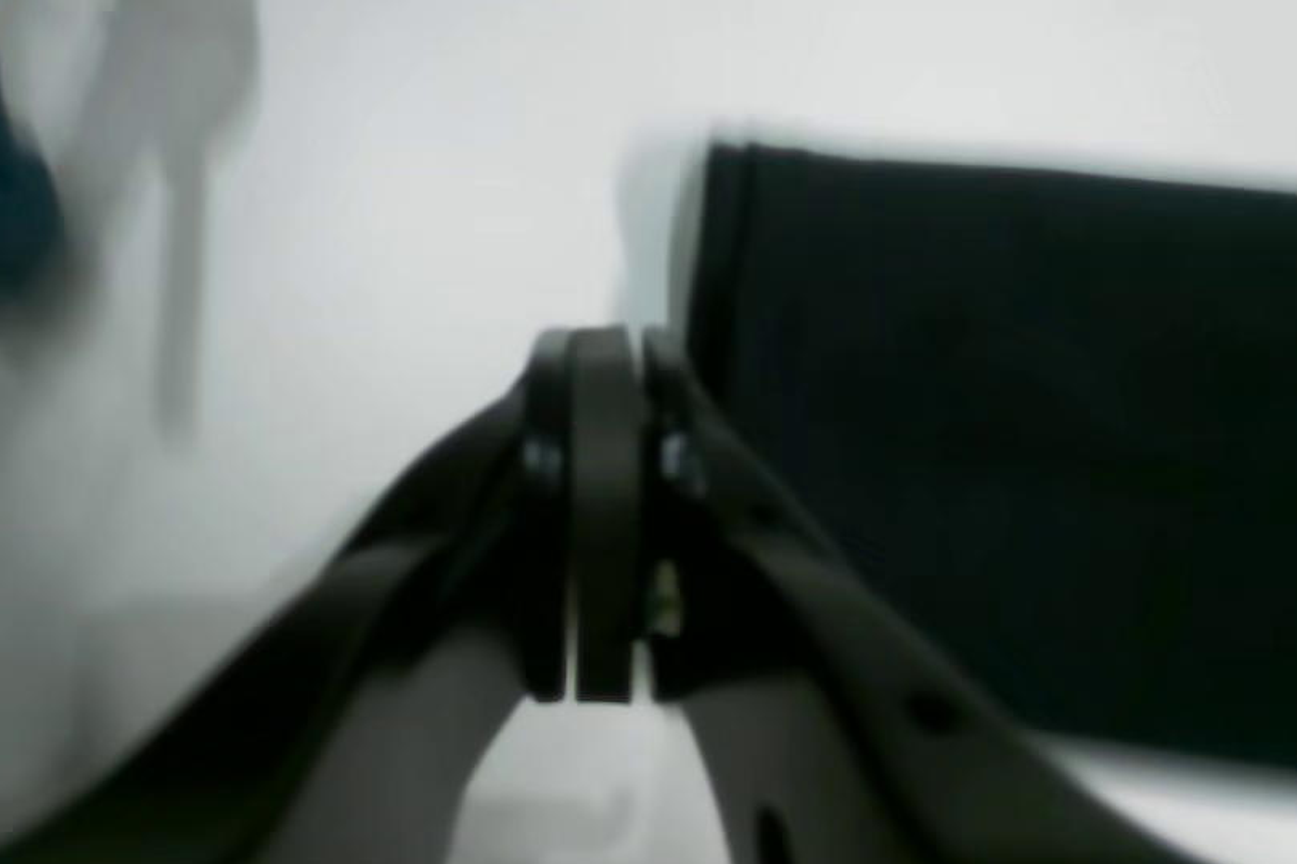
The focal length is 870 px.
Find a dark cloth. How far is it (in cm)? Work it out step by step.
Location: (1179, 425)
Opposite edges: (1128, 743), (1179, 184)
Size in the image = √((1179 − 1128)² + (743 − 184)²) = 561 px
Physical size ≈ 14.7 cm
Depth = focal length × physical size / size in the image = 870 × 14.7 / 561 = 22.8 cm
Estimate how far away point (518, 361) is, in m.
0.243
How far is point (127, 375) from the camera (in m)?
0.253
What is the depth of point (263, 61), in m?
0.254
